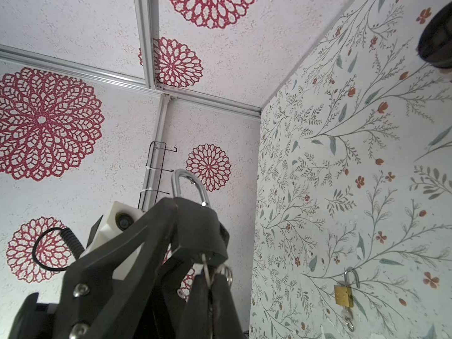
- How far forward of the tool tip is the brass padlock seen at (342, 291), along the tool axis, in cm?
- 13.7 cm
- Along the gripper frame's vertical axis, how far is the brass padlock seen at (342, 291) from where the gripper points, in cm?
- 20.7 cm down
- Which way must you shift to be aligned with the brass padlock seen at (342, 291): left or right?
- right
